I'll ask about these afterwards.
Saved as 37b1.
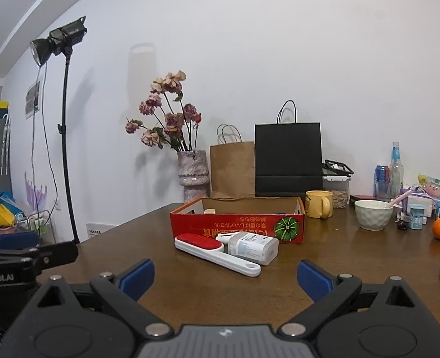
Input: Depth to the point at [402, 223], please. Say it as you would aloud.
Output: five hundred twenty-one millimetres
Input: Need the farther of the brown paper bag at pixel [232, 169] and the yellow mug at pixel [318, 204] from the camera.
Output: the brown paper bag
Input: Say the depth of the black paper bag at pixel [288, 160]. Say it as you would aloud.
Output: eight hundred forty-four millimetres
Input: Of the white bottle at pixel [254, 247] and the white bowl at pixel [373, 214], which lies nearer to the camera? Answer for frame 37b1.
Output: the white bottle
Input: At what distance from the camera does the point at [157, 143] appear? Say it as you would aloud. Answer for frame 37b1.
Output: nine hundred forty-nine millimetres
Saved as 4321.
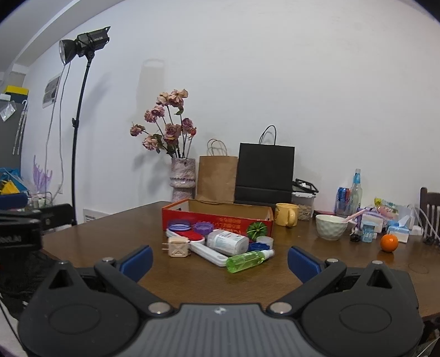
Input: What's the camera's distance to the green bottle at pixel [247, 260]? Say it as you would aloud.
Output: three hundred ninety-nine millimetres
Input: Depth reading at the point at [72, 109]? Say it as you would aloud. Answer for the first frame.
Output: one thousand three hundred eighty millimetres
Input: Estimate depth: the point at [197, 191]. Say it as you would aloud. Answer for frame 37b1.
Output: nine hundred ninety-six millimetres
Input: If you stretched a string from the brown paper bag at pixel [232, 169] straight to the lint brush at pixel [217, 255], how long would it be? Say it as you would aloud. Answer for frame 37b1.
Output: five hundred seventy-five millimetres
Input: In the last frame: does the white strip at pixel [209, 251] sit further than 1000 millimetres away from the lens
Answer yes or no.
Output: no
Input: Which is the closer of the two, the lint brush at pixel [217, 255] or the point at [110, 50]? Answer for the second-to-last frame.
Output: the lint brush at pixel [217, 255]
